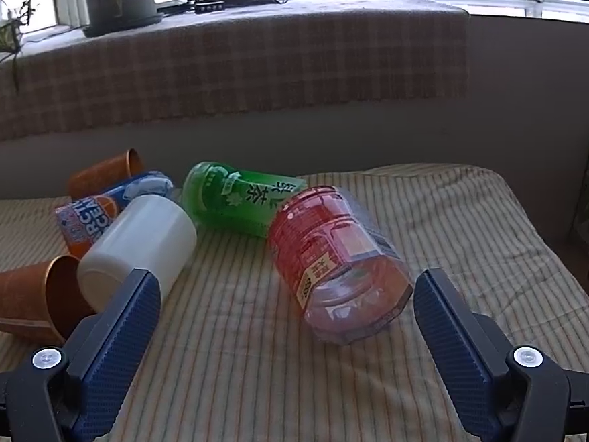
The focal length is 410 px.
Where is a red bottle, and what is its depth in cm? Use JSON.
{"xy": [336, 264], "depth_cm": 24.3}
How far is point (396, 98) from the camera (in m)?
0.576
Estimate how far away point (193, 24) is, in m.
0.537
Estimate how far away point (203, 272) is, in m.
0.357
